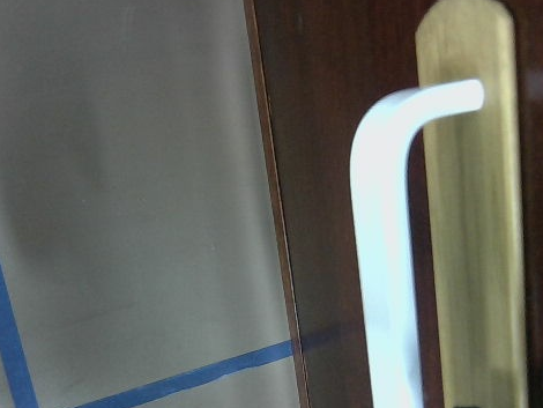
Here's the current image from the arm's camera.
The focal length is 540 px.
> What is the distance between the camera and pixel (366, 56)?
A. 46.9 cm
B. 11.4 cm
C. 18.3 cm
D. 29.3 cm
C.
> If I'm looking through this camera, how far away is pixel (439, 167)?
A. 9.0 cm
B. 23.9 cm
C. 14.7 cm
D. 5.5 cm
C.
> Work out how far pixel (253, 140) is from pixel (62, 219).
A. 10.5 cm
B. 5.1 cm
A.
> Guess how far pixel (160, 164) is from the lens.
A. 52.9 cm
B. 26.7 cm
B.
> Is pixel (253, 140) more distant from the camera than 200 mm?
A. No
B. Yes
B.
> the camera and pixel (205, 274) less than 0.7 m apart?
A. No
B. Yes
B.
